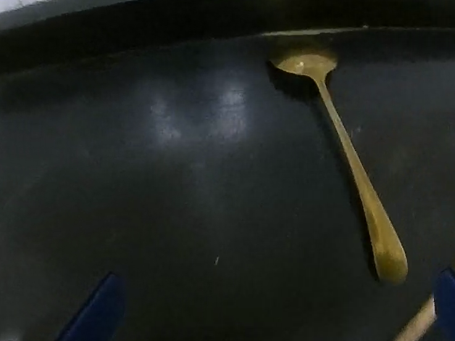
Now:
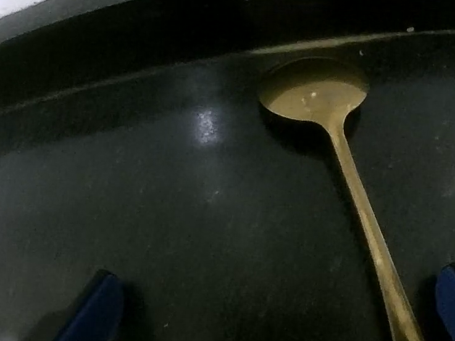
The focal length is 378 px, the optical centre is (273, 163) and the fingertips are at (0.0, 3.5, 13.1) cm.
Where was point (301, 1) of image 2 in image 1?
[296, 5]
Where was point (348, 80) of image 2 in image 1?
[326, 56]
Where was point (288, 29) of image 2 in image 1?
[286, 23]
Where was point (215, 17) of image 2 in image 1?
[241, 10]
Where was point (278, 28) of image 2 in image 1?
[280, 21]
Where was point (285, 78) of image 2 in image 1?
[284, 52]
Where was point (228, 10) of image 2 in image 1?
[247, 7]
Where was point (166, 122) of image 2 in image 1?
[198, 80]
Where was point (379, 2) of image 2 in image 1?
[347, 7]
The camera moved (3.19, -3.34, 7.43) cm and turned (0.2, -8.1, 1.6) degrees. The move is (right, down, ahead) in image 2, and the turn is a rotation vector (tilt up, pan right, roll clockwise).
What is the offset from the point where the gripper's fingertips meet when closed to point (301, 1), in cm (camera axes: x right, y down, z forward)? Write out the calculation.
Same point in image 1: (296, 5)
Lens distortion: large, but it has little effect on this depth
Corrected for the turn = (296, 5) rotated by (-0.2, 8.1, -1.6) degrees = (346, 2)
Disparity in x = 346 - 301 = 45 px
Pixels from centre = 346 - 273 = 73 px
Depth = (focal length · move right - pixels from centre · move ahead) / disparity = (378 · 3.19 - 73 · 7.43) / 45 = (1205.82 - 542.39) / 45 = 663.43 / 45 = 14.7 cm
Right of the camera ≈ 1.2 cm
Down from the camera ≈ -6.8 cm
From the fingertips = (right, down, depth) - fingertips = (1.2, -6.8, 14.7) - (0.0, 3.5, 13.1) = (1.2, -10.3, 1.6) cm
Would closing now pinch that exact spot? no
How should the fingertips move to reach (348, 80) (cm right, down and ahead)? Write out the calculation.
Same point in image 1: (326, 56)
Lens distortion: small
Corrected for the turn = (326, 56) rotated by (-0.2, 8.1, -1.6) degrees = (379, 52)
Disparity in x = 379 - 348 = 31 px
Pixels from centre = 379 - 273 = 106 px
Depth = (focal length · move right - pixels from centre · move ahead) / disparity = (378 · 3.19 - 106 · 7.43) / 31 = (1205.82 - 787.58) / 31 = 418.24 / 31 = 13.5 cm
Right of the camera ≈ 2.8 cm
Down from the camera ≈ -3.1 cm
From the fingertips = (right, down, depth) - fingertips = (2.8, -3.1, 13.5) - (0.0, 3.5, 13.1) = (2.8, -6.6, 0.4) cm
Would closing now pinch that exact spot? no
